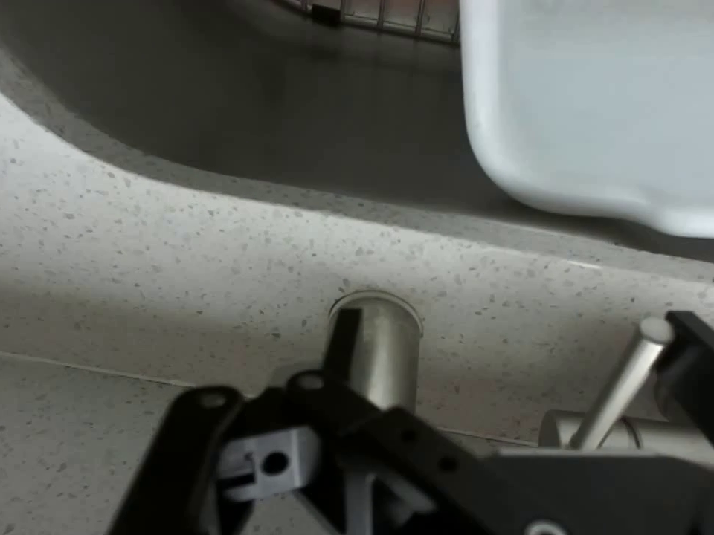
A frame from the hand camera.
**Depth comparison between the short metal cylinder located at (389, 356) and point (206, 281): which is farther? Answer in JSON.**
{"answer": "point (206, 281)"}

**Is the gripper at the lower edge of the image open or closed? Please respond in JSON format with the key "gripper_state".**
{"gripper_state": "open"}

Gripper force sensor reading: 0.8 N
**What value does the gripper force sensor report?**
0.8 N

**Please determine whether point (84, 204) is closer to the camera than point (455, 112). Answer in JSON.**
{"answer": true}

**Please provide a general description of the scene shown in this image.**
The image shows a pale, speckled countertop beside a dark grey recessed basin that appears to be a sink. A smooth white object with a rounded corner extends over the basin, and part of a wire rack is visible at the top edge. Metal cylindrical fittings, one with a thin rod, stand on the counter near the black parts of a gripper.

**Am I right that point (441, 61) is closer to the camera than point (474, 208), or not? Answer in JSON.**
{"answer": false}

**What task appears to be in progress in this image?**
The gripper appears to be positioned to handle or operate the metal fittings beside the sink.

